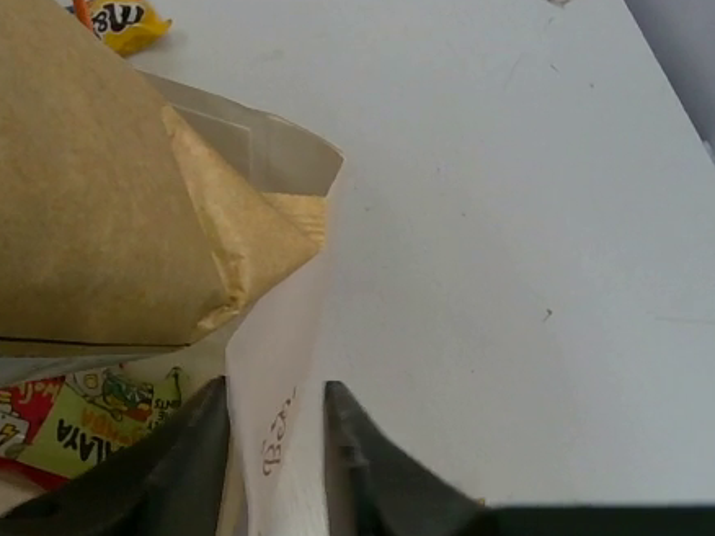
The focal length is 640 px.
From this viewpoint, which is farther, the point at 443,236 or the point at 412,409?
the point at 443,236

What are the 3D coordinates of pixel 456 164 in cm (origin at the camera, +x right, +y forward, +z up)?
(7.0, 47.3, 7.3)

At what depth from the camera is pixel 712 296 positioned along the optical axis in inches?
18.15

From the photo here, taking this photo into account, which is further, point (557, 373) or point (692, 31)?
point (692, 31)

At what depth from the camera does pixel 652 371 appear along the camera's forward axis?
436mm

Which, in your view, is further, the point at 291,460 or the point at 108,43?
the point at 108,43

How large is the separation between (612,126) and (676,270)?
11.7cm

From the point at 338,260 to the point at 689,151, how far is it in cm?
27.7

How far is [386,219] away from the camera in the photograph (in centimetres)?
45.1

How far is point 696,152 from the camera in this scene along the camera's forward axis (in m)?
0.502

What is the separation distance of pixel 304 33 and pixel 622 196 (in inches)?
10.36

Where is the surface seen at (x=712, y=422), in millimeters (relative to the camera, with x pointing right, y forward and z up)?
(231, 428, -101)

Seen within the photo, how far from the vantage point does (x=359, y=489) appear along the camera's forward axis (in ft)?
0.272

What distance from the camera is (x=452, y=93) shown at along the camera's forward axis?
1.621ft

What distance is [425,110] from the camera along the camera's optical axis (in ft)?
1.596

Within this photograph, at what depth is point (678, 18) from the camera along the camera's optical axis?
20.35 inches

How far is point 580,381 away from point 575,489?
0.070m

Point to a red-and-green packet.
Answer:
(74, 422)
